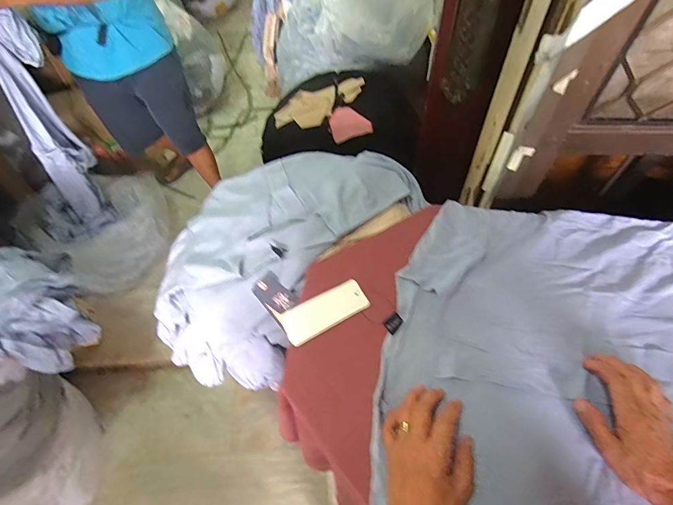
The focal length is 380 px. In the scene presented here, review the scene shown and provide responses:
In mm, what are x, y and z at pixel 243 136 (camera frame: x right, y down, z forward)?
(-486, -608, 2010)

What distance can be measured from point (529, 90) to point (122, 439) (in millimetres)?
1436

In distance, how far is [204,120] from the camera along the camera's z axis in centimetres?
204.9

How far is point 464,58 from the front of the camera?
0.670m

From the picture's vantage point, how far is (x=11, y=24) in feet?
3.403

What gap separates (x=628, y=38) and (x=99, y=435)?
1542 millimetres

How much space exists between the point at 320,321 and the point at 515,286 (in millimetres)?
277

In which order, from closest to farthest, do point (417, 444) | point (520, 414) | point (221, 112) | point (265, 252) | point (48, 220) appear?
point (417, 444) → point (520, 414) → point (265, 252) → point (48, 220) → point (221, 112)

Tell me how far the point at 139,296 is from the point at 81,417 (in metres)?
0.465

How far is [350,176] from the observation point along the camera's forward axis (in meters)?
0.772

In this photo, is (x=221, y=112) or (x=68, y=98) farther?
(x=221, y=112)

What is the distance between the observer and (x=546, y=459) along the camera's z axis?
0.425 meters

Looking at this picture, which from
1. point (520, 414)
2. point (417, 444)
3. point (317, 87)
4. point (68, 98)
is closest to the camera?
point (417, 444)

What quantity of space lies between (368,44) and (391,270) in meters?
0.818

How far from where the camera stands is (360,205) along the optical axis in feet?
2.422

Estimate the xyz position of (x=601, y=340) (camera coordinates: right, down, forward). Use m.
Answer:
(0.347, 0.115, 0.485)

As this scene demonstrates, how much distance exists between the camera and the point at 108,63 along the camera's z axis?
1.266m

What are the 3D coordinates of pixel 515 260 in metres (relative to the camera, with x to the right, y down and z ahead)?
(0.259, 0.012, 0.541)

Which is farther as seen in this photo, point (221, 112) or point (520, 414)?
point (221, 112)

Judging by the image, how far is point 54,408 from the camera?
42.86 inches

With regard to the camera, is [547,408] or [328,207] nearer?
[547,408]

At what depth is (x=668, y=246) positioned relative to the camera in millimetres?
543

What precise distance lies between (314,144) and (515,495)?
892 mm
